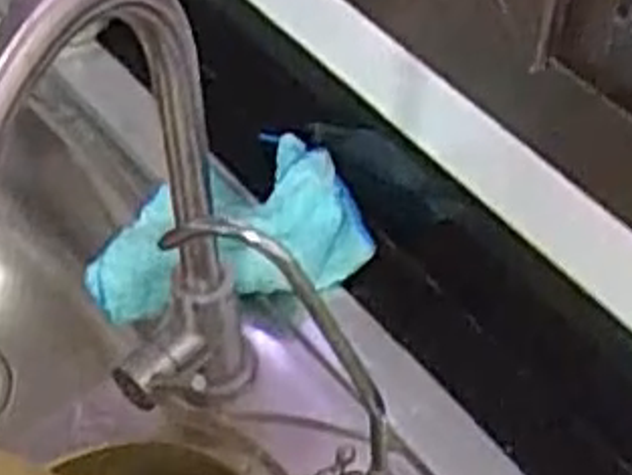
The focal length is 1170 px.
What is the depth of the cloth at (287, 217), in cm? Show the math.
Edges: (93, 302), (351, 195)
Real size ~ 19.1 cm
Size in pixels = sqrt((351 - 93)**2 + (302 - 195)**2) = 279 px
Distance from the camera = focal length * real size / size in pixels = 1170 * 19.1 / 279 = 80.1 cm
